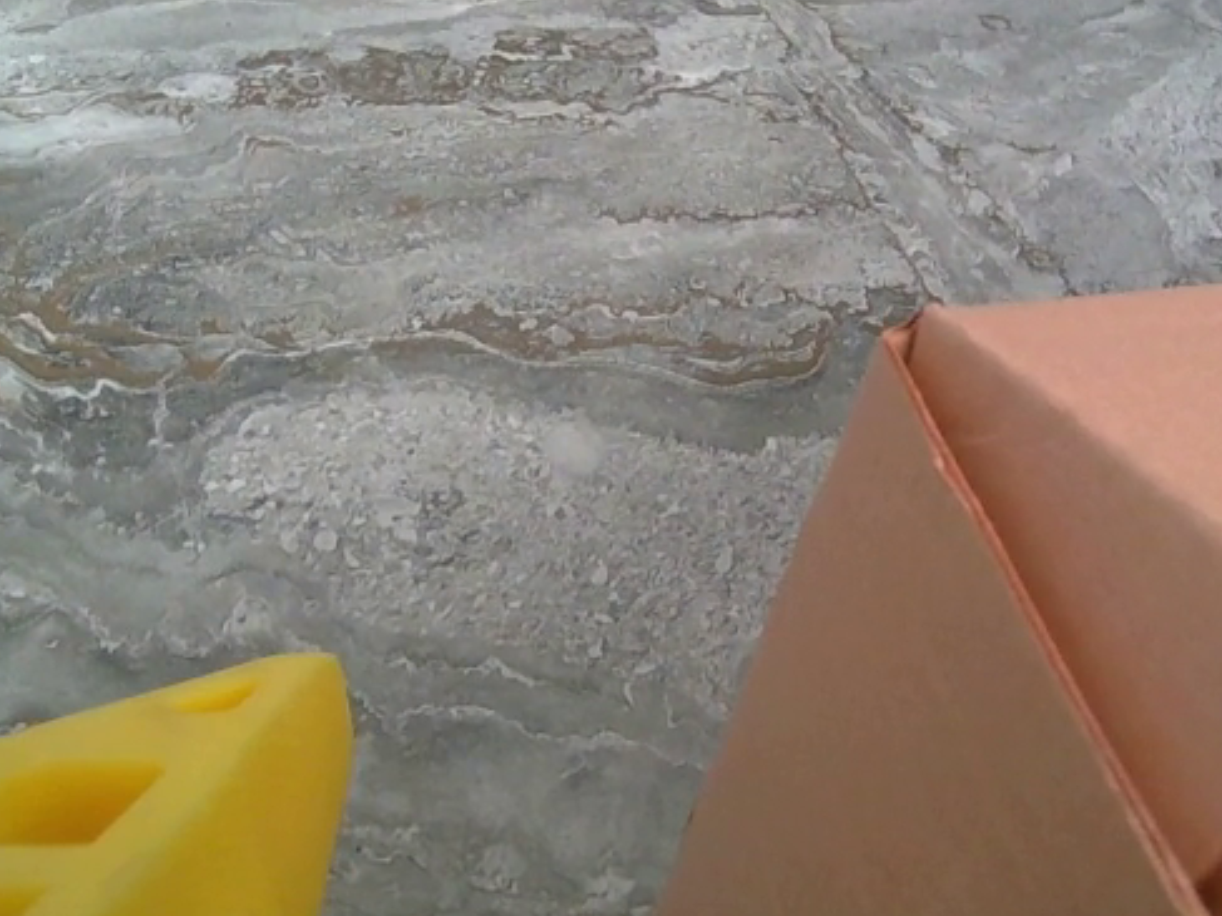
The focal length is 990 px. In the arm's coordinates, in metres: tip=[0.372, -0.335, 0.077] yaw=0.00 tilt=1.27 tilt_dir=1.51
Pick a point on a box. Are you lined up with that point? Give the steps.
Box: pixel (1095, 593)
Spot straight below the gripper: (553, 902)
Error right in the picture ≈ 0.021 m
Error up in the picture ≈ -0.010 m (as if seen from straight overhead; perspective puts the point's pixel above the landing spot)
Picture right, in the arm's axes = (cos(yaw), sin(yaw)) = (cos(0.00), sin(0.00)) = (1.000, 0.000)
Picture up, in the arm's axes = (-sin(yaw), cos(yaw)) = (0.000, 1.000)
Move = error right · picture right + error up · picture up = 0.021 · (1.000, 0.000) + (-0.010) · (0.000, 1.000) = (0.021, -0.010) m
Goal = tip + move = (0.372, -0.335) + (0.021, -0.010) = (0.393, -0.345) m
Length of the move = √(0.021² + (-0.010)²) = 0.023 m
Lined up (within 0.02 m)? 0.023 ≥ 0.02, so no
